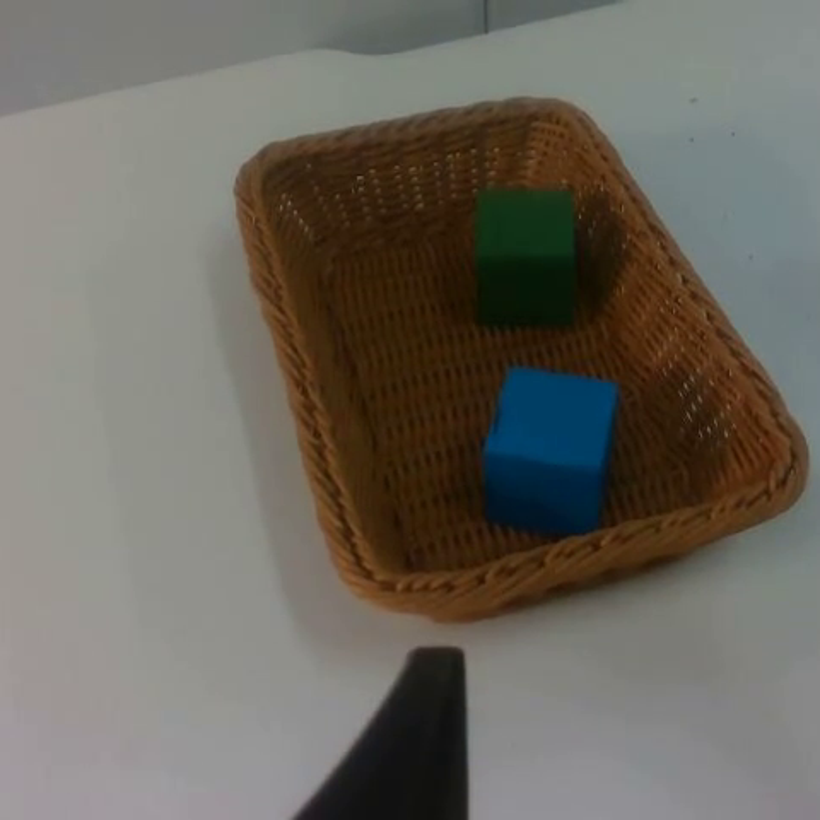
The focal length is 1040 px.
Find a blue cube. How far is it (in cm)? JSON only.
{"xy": [547, 445], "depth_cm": 42.7}
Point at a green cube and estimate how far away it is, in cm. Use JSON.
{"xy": [525, 248], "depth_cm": 50.5}
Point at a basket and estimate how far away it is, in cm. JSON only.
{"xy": [357, 214], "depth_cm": 57.4}
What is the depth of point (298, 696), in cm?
42.2
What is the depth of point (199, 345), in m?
0.548
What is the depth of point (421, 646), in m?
0.436
